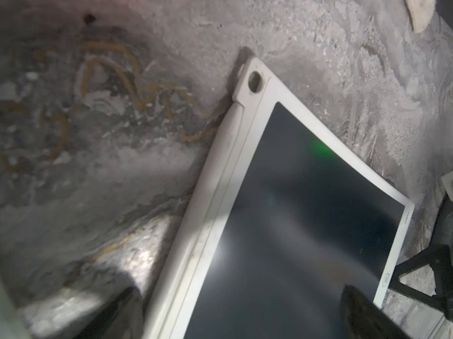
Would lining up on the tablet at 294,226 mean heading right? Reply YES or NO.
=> YES
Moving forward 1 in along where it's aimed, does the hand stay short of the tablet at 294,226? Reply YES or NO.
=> YES
